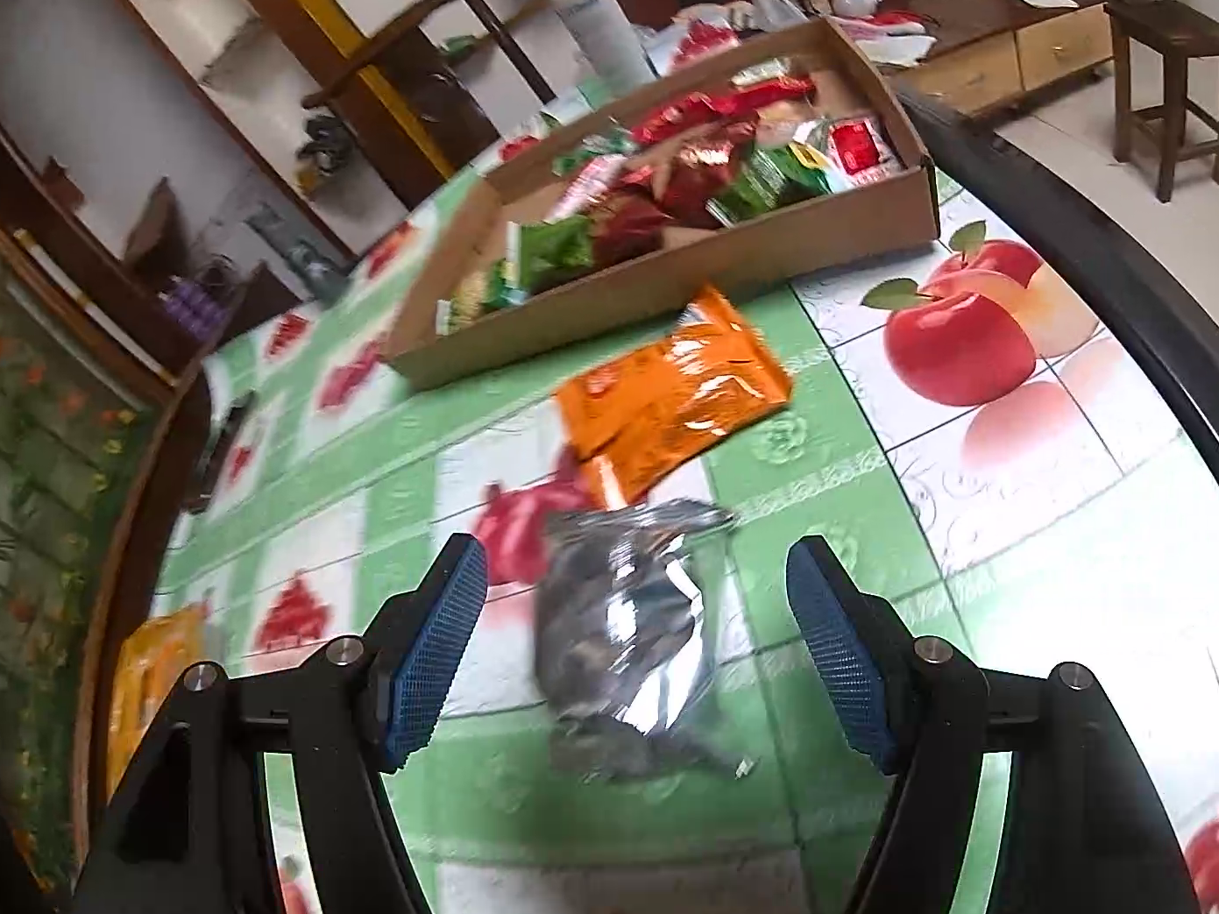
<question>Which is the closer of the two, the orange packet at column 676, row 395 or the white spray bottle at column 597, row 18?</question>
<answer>the orange packet</answer>
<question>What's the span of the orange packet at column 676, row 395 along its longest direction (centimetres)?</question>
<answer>approximately 8.3 cm</answer>
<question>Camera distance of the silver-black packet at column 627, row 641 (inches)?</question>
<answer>approximately 5.6 in</answer>
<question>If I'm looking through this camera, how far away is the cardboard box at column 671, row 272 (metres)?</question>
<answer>approximately 0.216 m</answer>
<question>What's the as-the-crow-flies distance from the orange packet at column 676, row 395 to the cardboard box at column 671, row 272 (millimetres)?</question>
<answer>approximately 56 mm</answer>
